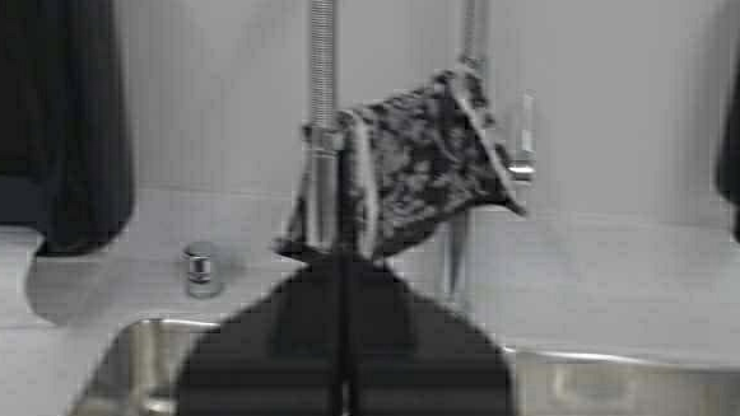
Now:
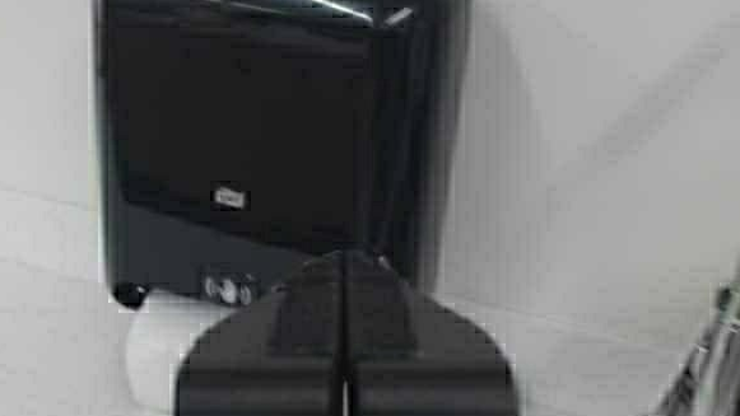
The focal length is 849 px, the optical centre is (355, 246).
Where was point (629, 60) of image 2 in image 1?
out of view
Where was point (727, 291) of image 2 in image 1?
[308, 127]
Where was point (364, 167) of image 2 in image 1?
[21, 71]
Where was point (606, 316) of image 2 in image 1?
[285, 181]
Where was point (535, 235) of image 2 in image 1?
[212, 121]
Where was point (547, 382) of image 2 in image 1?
[249, 247]
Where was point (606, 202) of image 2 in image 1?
[263, 83]
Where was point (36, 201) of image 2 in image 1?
out of view
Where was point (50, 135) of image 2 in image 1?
out of view
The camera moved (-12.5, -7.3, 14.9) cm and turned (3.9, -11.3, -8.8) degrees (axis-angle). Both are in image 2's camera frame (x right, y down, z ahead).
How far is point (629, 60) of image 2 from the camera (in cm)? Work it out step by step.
Same point in image 1: out of view, so can't triangulate
Depth by eye ≈ 72.5 cm
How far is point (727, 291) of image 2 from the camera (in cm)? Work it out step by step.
Same point in image 1: (308, 127)
Lens distortion: small
Corrected for the turn = (308, 127) rotated by (-3.9, 11.3, 8.8) degrees = (490, 192)
Disparity in x = 490 - 727 = -237 px
Pixels from centre = 490 - 355 = 135 px
Depth = (focal length * move right - pixels from centre * move ahead) / disparity = (849 * (-12.5) - 135 * 14.9) / (-237) = (-10612.5 - 2011.5) / (-237) = -12624 / (-237) = 53.3 cm
